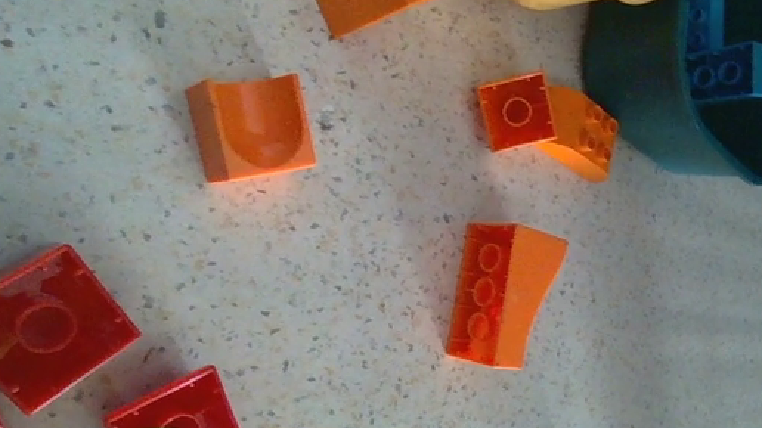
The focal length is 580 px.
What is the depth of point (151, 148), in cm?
18.0
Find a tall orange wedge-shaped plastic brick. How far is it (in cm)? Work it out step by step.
Location: (513, 260)
Endpoints: (486, 363), (520, 226)
Apparent size = √((520 - 486)² + (363 - 226)²) = 141 px
Actual size ≈ 6.2 cm
Distance = focal length × actual size / apparent size = 580 × 6.2 / 141 = 25.5 cm
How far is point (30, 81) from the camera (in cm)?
15.8
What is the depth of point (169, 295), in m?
0.185
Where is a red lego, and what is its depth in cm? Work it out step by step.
Location: (59, 325)
Endpoints: (6, 275), (82, 378)
Apparent size = √((82 - 6)² + (378 - 275)²) = 128 px
Actual size ≈ 3.2 cm
Distance = focal length × actual size / apparent size = 580 × 3.2 / 128 = 14.5 cm
